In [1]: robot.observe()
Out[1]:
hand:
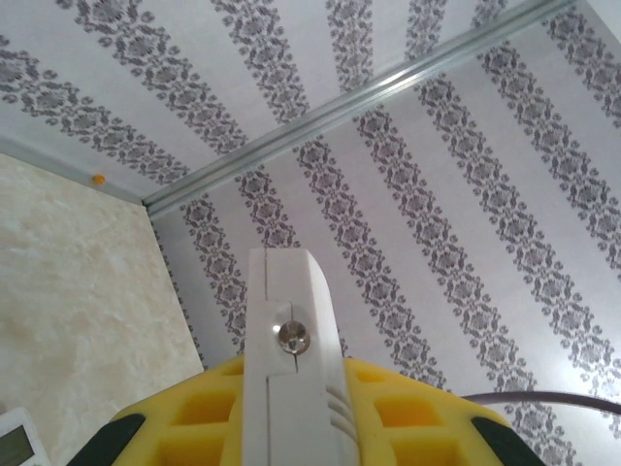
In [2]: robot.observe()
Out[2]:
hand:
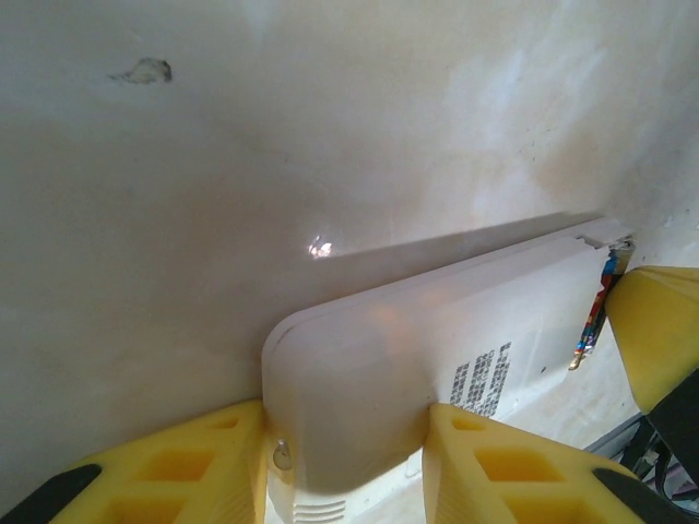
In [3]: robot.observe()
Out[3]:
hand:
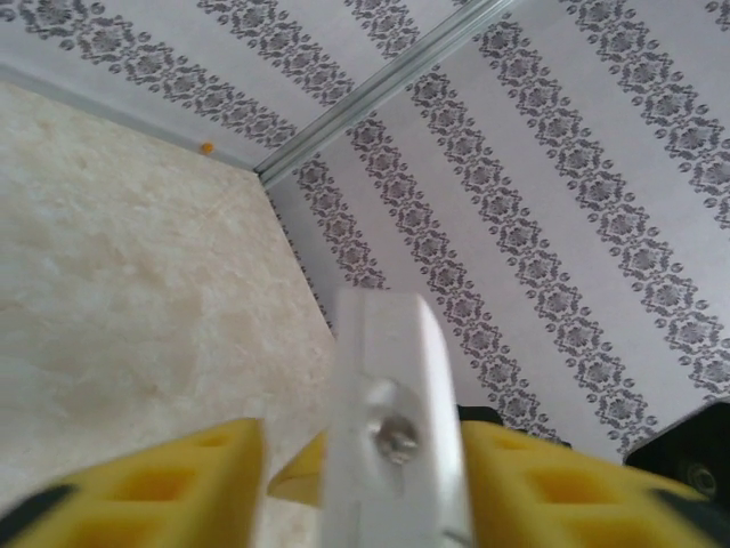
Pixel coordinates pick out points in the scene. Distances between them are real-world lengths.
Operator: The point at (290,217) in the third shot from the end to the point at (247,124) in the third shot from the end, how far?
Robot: 19.5 centimetres
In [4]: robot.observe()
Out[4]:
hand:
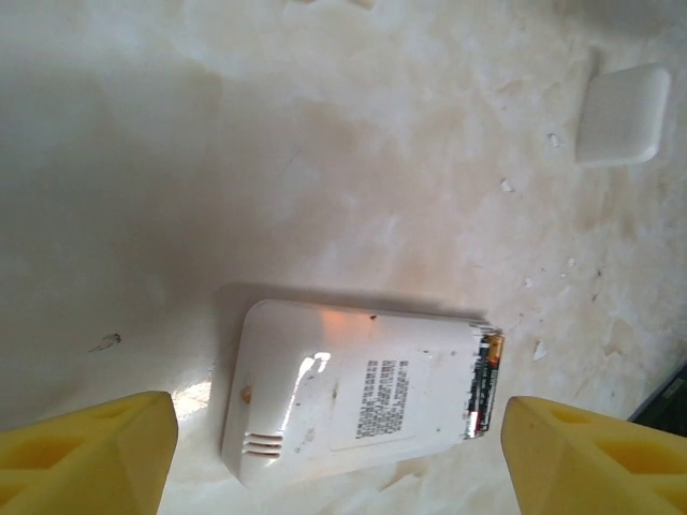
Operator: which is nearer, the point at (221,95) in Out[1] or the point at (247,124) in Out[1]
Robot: The point at (221,95) in Out[1]
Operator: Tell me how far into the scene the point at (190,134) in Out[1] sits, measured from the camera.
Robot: 66.2 centimetres
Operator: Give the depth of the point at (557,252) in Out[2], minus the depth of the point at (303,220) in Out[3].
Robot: -77.2 centimetres
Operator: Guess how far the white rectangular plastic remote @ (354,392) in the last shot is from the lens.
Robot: 13.2 centimetres
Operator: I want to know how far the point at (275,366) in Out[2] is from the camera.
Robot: 7.5 centimetres
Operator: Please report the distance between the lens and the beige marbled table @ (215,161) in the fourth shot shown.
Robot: 11.9 centimetres
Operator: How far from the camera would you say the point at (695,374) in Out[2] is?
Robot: 10.8 centimetres
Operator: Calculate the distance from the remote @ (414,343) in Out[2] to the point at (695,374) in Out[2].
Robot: 8.2 centimetres
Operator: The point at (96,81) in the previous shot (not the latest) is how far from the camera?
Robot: 54.7 centimetres
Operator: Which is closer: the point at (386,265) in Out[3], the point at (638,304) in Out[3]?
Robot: The point at (638,304) in Out[3]
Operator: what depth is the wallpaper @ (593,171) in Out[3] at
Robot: 68.0 centimetres
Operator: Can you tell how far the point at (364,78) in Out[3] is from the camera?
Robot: 79.4 centimetres
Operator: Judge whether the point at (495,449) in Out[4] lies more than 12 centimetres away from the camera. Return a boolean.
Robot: True
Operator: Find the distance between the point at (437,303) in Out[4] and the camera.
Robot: 18.0 centimetres
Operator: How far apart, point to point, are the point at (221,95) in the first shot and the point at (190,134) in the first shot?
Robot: 10.0 centimetres
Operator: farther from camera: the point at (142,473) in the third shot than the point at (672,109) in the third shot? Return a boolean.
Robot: False
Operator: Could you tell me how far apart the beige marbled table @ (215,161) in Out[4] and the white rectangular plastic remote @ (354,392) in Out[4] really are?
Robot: 8.1 centimetres
